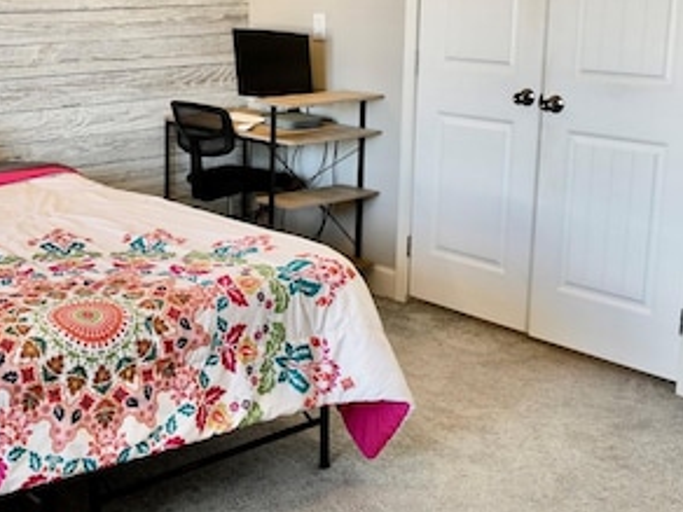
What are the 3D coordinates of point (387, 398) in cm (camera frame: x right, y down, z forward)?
(12, 38, 280)

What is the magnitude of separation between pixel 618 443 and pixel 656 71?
1.22 metres

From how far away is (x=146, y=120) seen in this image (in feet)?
15.3

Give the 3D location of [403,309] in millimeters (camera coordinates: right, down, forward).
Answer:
(255, 227, 4454)

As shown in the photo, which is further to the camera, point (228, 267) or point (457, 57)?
point (457, 57)

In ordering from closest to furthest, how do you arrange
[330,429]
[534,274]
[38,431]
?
[38,431] < [330,429] < [534,274]

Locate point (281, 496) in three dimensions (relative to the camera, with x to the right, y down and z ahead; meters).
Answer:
(-0.17, 0.67, 2.87)

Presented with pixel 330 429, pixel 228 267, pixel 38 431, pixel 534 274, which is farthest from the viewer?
pixel 534 274

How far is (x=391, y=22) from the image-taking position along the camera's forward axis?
4365mm

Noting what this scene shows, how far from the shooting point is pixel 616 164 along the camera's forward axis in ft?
12.2

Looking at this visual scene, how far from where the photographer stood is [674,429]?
11.2 ft

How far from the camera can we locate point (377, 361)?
2.78m

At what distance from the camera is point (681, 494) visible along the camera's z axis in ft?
9.87

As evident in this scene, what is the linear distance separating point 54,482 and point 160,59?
277 cm

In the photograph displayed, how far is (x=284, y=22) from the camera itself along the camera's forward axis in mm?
4802

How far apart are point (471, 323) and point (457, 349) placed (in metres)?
0.31

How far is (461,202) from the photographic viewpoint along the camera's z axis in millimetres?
4289

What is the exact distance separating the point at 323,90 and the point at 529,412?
73.6 inches

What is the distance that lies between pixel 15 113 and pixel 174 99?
32.3 inches

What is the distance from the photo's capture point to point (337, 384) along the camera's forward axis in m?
2.76

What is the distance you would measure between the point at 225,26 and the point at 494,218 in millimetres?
1654

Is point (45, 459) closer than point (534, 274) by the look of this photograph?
Yes

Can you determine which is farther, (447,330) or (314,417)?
(447,330)
